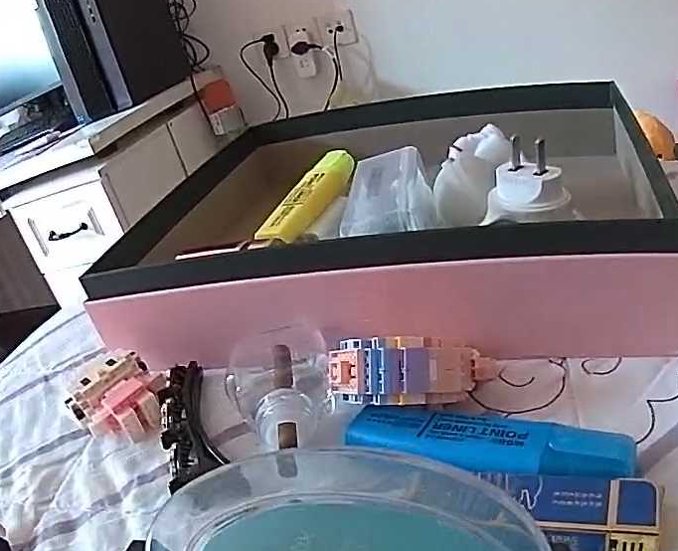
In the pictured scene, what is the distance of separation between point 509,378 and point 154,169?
3.766ft

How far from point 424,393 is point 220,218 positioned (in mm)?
255

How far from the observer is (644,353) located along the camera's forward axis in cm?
22.3

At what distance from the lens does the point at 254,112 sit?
1529 millimetres

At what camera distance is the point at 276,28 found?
1.419 metres

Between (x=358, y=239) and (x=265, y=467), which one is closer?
(x=265, y=467)

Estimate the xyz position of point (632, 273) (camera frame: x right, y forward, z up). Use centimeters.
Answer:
(10.8, 20.9, 0.5)

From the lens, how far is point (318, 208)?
1.156ft

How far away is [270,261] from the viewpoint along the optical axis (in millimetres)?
255

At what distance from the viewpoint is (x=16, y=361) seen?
1.179 feet

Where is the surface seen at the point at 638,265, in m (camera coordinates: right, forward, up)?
(0.109, 0.206, 0.008)

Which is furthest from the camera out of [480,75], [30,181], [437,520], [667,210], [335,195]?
[480,75]

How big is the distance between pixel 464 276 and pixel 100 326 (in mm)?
188

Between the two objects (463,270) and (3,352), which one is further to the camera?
(3,352)

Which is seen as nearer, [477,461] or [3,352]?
[477,461]

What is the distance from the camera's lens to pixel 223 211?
425mm

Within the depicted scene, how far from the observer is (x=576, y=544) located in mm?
152

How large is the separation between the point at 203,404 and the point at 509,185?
0.547 feet

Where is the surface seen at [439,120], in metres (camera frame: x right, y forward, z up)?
(0.072, 0.435, 0.114)

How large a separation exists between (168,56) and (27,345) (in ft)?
3.833

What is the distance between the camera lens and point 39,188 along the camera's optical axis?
1153mm

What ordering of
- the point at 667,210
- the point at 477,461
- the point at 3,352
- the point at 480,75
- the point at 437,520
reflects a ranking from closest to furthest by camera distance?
the point at 437,520
the point at 477,461
the point at 667,210
the point at 480,75
the point at 3,352

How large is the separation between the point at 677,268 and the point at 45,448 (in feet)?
0.951
